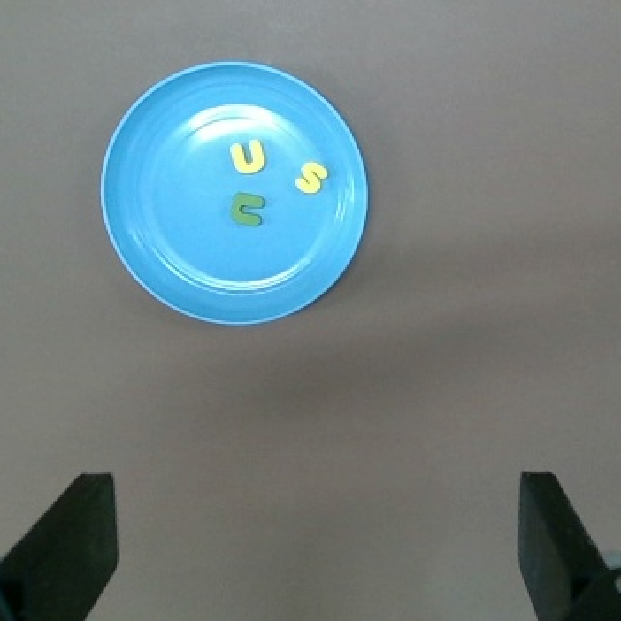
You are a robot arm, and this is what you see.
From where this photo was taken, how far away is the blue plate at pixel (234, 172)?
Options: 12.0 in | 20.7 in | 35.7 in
20.7 in
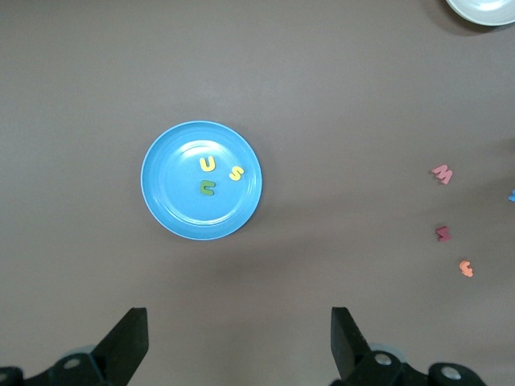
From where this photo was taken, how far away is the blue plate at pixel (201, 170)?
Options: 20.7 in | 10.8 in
20.7 in
